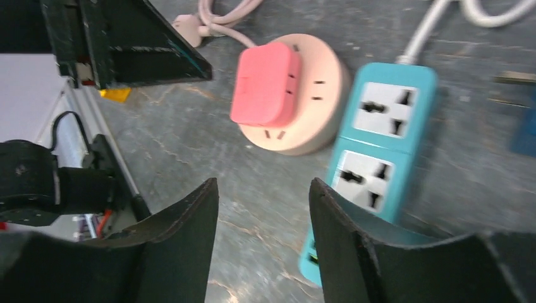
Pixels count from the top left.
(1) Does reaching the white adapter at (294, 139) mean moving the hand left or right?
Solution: right
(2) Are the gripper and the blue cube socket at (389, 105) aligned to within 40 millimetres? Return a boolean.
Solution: false
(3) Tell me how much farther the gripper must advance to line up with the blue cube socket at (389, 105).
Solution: 54 millimetres
